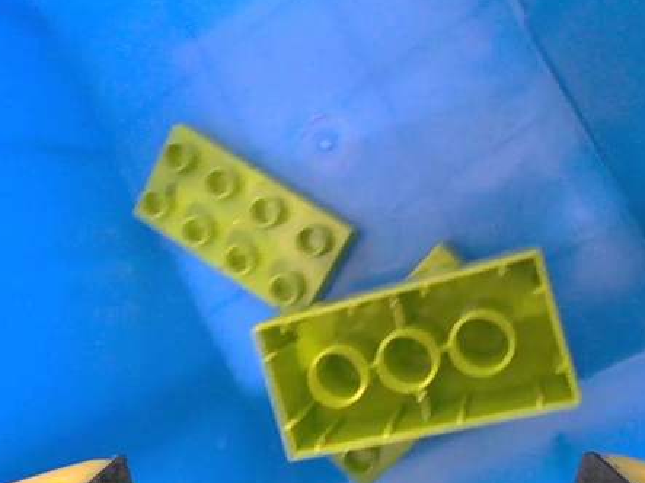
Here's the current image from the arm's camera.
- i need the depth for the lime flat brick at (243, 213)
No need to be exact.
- It's about 170 mm away.
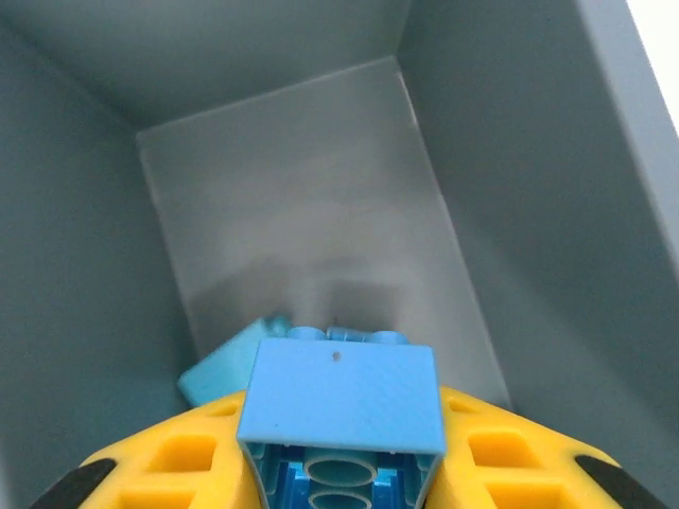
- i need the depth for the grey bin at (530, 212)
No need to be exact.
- It's about 125 mm away.
